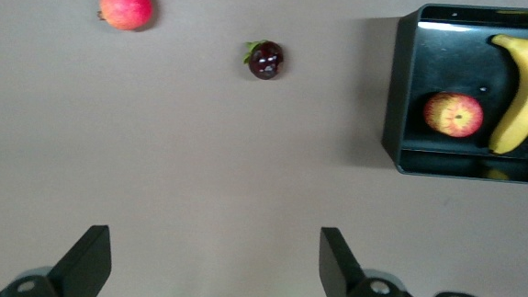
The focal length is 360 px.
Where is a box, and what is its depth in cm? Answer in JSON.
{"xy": [399, 97], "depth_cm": 53.3}
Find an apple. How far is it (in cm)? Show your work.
Location: (452, 115)
Endpoints: (449, 135), (457, 93)
Size in pixels = √((457 - 449)² + (135 - 93)²) = 43 px
Physical size ≈ 6.5 cm
Distance from the camera = focal length × physical size / size in pixels = 360 × 6.5 / 43 = 54.4 cm
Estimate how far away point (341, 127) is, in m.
0.614
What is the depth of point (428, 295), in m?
0.654
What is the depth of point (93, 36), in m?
0.623
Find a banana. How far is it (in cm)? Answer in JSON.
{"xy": [511, 108], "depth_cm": 56.5}
